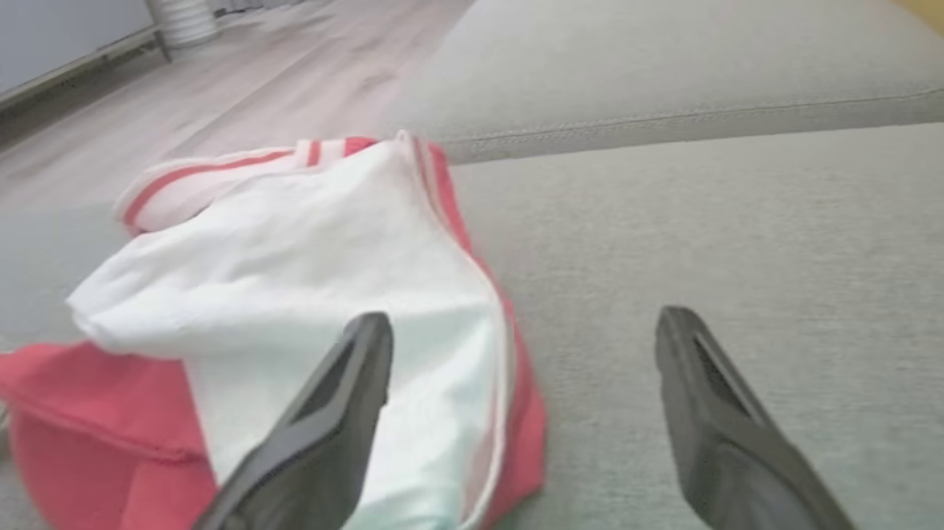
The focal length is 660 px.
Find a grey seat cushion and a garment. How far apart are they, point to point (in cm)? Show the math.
Grey seat cushion: at (665, 27), depth ≈ 63.6 cm
Garment: at (297, 236), depth ≈ 19.5 cm
Offset across the image ≈ 31.3 cm
Depth offset = 63.6 - 19.5 = 44.1 cm
Distance = √(offset across the image² + depth offset²) = √(31.3² + 44.1²) = 54.1 cm
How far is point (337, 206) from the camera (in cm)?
20.5
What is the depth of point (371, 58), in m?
2.315
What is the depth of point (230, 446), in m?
0.166
